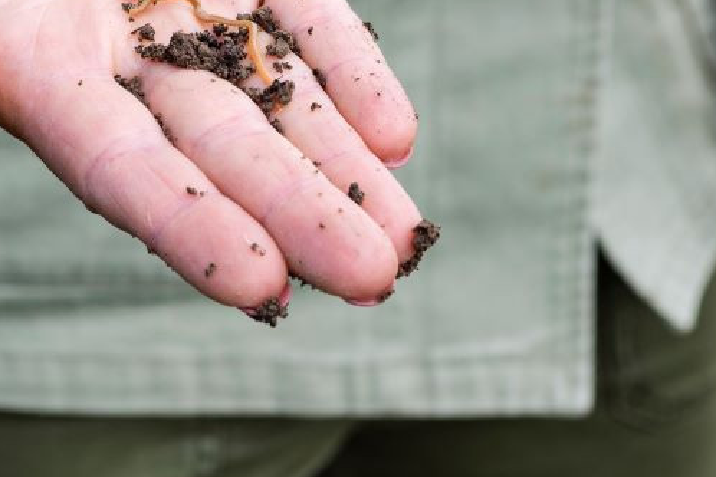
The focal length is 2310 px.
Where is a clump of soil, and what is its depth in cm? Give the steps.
Location: (204, 52)
Edges: (137, 45), (249, 61)
Span in the image = √((249 − 137)² + (61 − 45)²) = 113 px
True span ≈ 2.9 cm
Depth = focal length × true span ÷ span in the image = 2310 × 2.9 ÷ 113 = 59.3 cm
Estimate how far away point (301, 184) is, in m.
0.537
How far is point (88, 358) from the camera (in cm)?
67.0
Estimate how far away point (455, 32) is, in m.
0.705
